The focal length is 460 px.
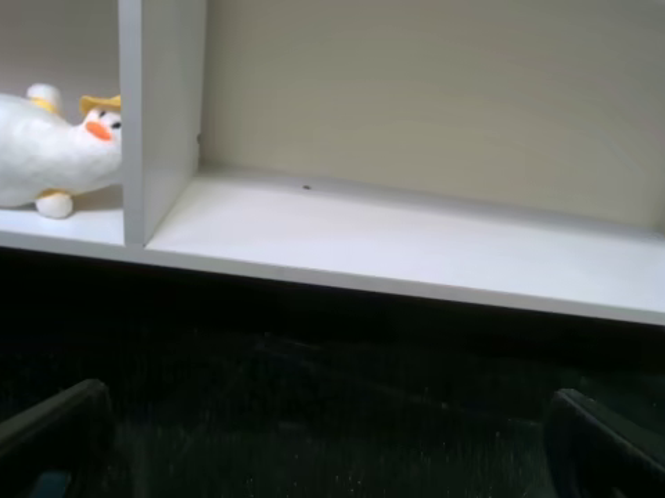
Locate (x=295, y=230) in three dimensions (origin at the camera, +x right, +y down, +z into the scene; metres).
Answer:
(-0.030, -0.015, 0.372)

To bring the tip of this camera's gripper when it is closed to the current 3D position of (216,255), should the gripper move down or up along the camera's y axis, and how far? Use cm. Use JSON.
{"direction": "up", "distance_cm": 2.7}

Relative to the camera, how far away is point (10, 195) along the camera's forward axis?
0.319 m

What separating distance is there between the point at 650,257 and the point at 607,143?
134 millimetres

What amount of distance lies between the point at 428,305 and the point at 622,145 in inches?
11.10

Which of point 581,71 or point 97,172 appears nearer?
point 97,172

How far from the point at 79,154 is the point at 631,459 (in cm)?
35.0

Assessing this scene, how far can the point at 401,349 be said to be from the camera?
39.9cm

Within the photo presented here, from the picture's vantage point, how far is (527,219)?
49.2 cm

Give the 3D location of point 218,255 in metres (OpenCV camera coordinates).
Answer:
(-0.079, 0.004, 0.311)

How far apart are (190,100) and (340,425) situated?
0.302m

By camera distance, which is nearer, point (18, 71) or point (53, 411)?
point (53, 411)

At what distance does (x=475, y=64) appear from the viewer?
0.458m

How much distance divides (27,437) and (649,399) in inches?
18.50

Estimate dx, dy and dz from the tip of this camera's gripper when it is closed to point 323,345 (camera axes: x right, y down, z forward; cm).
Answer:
(-0.7, 5.1, 28.9)

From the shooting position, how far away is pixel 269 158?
19.51 inches

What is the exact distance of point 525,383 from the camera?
0.385m

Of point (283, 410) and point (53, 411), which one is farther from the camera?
point (283, 410)

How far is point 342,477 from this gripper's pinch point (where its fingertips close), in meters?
0.211

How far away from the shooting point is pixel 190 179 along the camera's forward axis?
43.4cm

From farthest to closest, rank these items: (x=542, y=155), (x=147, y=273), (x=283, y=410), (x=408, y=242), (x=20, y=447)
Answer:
(x=542, y=155) → (x=147, y=273) → (x=408, y=242) → (x=283, y=410) → (x=20, y=447)

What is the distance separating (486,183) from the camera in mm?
516

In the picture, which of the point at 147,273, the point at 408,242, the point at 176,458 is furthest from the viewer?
the point at 147,273

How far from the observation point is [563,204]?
530 millimetres

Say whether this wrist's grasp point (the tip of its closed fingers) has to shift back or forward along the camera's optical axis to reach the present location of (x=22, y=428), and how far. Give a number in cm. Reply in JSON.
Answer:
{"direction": "back", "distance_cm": 2.7}

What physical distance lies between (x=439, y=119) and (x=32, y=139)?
1.210 feet

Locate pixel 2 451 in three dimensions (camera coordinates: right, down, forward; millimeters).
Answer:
(-49, 30, 66)
